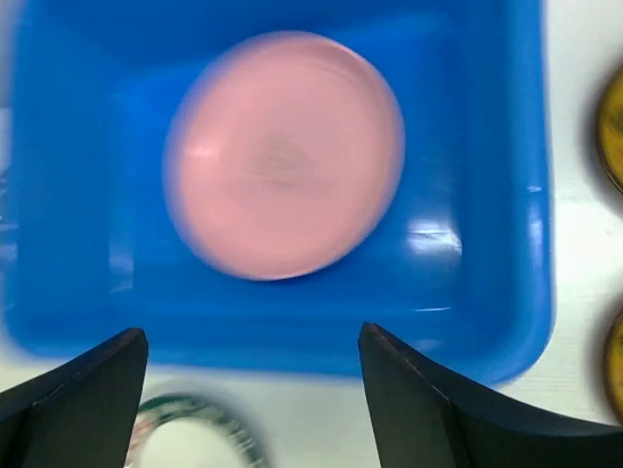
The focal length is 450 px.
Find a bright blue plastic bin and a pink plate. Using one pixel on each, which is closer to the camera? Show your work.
Bright blue plastic bin: pixel (452, 273), depth ≈ 35.1 cm
Pink plate: pixel (284, 147), depth ≈ 39.8 cm
Compare the depths: 35.1 < 39.8
Answer: bright blue plastic bin
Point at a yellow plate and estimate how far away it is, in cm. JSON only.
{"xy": [614, 109], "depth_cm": 31.5}
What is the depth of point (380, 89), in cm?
34.6
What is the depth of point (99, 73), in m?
0.44
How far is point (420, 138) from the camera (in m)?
0.37
